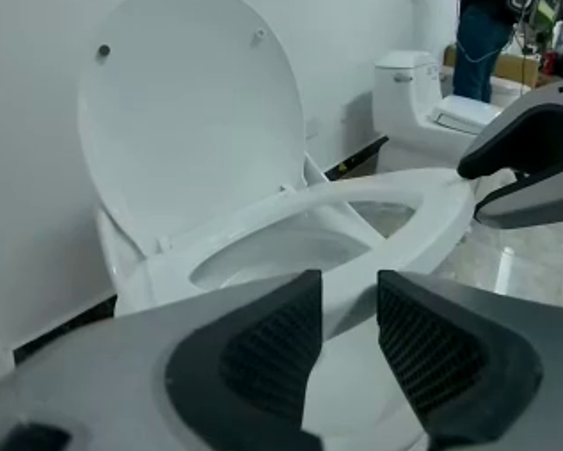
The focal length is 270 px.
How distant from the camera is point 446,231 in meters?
0.139

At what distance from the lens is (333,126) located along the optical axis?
1144 millimetres

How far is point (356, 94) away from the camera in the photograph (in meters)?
1.142

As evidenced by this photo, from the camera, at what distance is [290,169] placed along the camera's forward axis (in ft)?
1.710

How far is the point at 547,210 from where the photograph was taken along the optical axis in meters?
0.108

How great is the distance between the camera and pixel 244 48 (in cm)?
39.2

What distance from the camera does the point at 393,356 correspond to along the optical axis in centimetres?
10.6

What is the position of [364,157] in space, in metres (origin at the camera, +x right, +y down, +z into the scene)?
(0.475, -0.382, 1.459)

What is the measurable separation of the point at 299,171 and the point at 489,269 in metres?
0.803

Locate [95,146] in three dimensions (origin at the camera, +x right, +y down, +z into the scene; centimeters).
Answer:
(-26.3, -9.2, 34.2)

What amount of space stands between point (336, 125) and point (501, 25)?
1.062m

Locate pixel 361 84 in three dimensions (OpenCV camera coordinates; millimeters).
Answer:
(374, -675, 1130)

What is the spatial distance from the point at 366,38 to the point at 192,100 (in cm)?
104.4

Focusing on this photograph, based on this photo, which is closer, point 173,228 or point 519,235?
point 173,228

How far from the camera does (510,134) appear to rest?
0.459 ft

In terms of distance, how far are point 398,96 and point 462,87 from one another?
70.1 cm

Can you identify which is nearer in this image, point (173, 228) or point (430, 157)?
point (173, 228)

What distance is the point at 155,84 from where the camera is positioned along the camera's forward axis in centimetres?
35.6

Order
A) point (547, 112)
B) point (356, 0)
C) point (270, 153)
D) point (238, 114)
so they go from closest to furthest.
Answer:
1. point (547, 112)
2. point (238, 114)
3. point (270, 153)
4. point (356, 0)

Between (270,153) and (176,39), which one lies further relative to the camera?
(270,153)

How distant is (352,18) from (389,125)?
0.509 meters

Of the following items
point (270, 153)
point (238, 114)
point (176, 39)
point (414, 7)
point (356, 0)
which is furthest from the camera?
point (414, 7)

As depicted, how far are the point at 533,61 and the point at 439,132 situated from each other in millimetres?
1487
